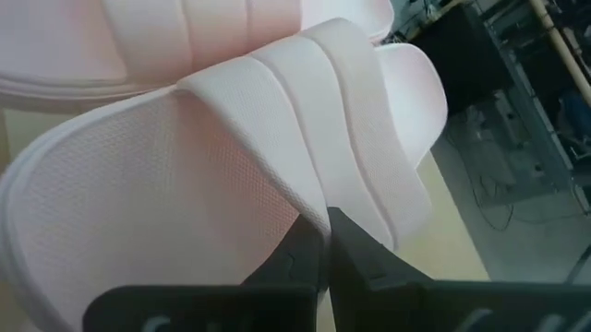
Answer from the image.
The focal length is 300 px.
<question>What's the distance to pixel <485, 57> from the camera position? Round it.</question>
<answer>approx. 182 cm</answer>
<question>Could you figure out which of pixel <317, 106> and pixel <458, 174> is farther away?</question>
<answer>pixel <458, 174></answer>
<question>What's the length of the vector from pixel <218, 212> to pixel <458, 174>? Round it.</question>
<answer>approx. 248 cm</answer>
